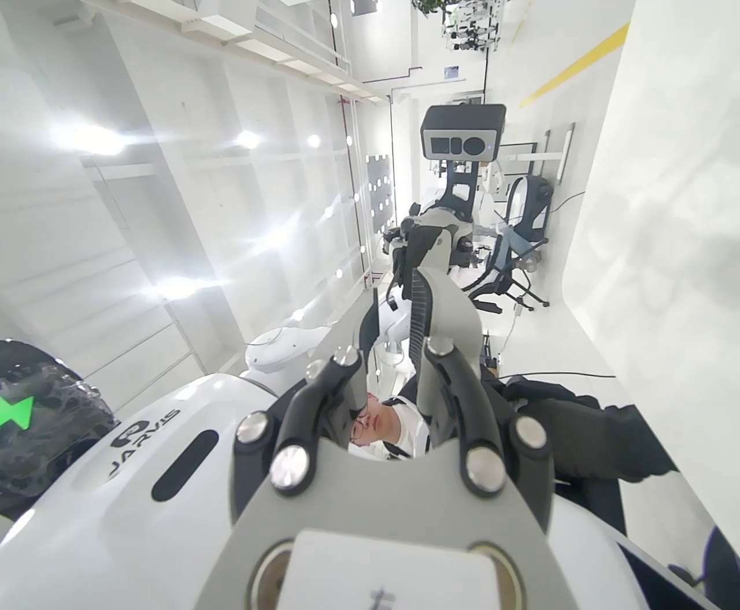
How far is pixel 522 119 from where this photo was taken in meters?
3.683

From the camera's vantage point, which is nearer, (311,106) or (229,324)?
(229,324)

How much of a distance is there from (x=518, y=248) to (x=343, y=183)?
15.039 feet

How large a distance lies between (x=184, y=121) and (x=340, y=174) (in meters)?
3.030

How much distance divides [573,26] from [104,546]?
146.15 inches

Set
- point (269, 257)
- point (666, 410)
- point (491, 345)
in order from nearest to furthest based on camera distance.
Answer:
point (666, 410) < point (269, 257) < point (491, 345)

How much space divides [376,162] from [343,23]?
258.8 centimetres

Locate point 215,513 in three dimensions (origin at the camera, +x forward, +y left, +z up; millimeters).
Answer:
(256, 175, -227)

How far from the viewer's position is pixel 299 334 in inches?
19.74

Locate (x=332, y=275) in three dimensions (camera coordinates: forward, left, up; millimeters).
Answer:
(5894, 1357, 232)

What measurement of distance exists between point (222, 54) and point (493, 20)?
168.93 inches

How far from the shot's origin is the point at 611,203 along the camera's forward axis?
14.48 inches

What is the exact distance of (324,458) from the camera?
0.202 ft

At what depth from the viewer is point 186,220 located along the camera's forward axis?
334.8 centimetres

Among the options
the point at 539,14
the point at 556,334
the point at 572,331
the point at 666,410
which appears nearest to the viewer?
the point at 666,410

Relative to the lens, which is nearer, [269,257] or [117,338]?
[117,338]

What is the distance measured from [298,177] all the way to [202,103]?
163.9cm

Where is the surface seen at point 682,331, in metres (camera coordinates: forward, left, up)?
(0.237, -0.267, -0.042)

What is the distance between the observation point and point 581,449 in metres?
0.628

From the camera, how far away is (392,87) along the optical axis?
5596 millimetres

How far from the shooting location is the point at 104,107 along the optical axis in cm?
275.2

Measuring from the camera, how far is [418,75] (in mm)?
5327

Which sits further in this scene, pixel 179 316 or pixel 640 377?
pixel 179 316
